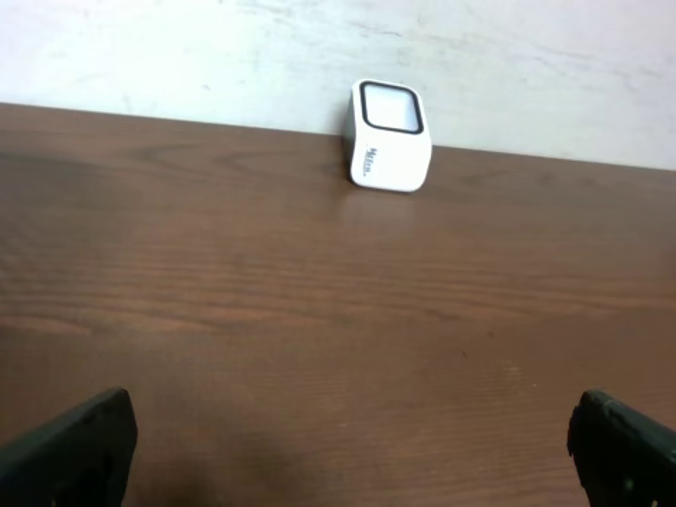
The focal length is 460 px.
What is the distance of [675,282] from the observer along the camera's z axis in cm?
48.9

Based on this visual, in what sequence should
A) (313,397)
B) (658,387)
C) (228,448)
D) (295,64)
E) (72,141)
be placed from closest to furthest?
(228,448)
(313,397)
(658,387)
(72,141)
(295,64)

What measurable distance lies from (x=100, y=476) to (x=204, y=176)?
1.343 ft

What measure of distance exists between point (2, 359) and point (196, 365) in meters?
0.106

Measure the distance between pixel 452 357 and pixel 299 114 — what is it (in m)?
0.387

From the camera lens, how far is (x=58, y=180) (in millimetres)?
411

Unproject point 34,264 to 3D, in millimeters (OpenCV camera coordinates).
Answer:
(-215, 8, 326)

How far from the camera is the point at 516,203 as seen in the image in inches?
22.35

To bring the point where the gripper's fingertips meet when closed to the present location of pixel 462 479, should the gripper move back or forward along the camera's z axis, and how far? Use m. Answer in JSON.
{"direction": "forward", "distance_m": 0.163}

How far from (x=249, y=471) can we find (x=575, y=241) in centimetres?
44.1

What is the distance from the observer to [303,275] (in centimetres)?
37.5

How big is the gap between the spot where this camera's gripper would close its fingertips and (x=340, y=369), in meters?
0.214

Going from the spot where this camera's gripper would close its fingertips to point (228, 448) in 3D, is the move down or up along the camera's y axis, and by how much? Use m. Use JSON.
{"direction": "down", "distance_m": 0.071}

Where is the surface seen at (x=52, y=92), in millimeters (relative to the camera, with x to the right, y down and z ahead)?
(-318, -180, 514)

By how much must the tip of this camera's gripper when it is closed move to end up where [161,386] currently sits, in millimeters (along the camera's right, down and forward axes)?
(-105, 44, 173)

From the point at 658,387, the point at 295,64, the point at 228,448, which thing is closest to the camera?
the point at 228,448

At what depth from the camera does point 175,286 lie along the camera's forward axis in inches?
13.22

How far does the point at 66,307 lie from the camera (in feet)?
0.987

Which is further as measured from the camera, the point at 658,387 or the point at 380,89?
the point at 380,89

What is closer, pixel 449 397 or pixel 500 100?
pixel 449 397

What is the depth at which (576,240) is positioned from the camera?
520mm

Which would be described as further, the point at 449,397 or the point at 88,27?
the point at 88,27

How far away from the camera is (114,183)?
1.394 ft

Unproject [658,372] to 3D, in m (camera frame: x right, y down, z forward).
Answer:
(0.263, 0.098, 0.365)

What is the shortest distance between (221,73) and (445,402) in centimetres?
44.4

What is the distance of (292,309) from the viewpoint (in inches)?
13.42

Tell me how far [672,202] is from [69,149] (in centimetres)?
81.3
